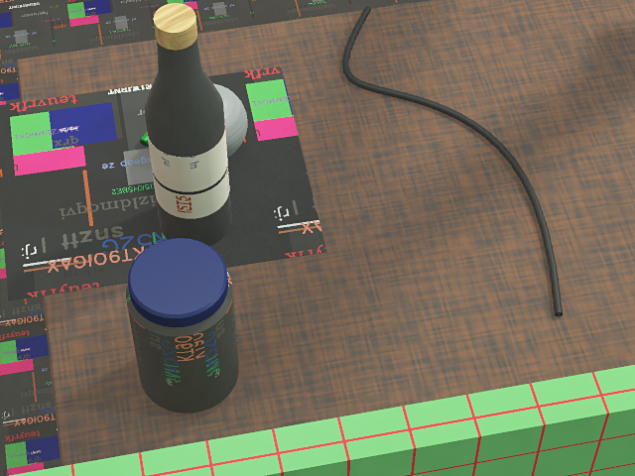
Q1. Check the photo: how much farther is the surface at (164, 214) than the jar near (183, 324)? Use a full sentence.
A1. From the viewpoint, the surface at (164, 214) is farther than the jar near (183, 324) by approximately 16.9 cm.

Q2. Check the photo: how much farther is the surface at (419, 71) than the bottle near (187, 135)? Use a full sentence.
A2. From the viewpoint, the surface at (419, 71) is farther than the bottle near (187, 135) by approximately 23.3 cm.

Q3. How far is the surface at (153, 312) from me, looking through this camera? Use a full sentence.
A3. The surface at (153, 312) lies at roughly 101.9 cm from the camera.

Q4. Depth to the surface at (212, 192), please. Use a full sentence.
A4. The surface at (212, 192) lies at roughly 116.6 cm from the camera.

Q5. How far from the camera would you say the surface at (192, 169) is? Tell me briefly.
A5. The depth of the surface at (192, 169) is 113.3 cm.

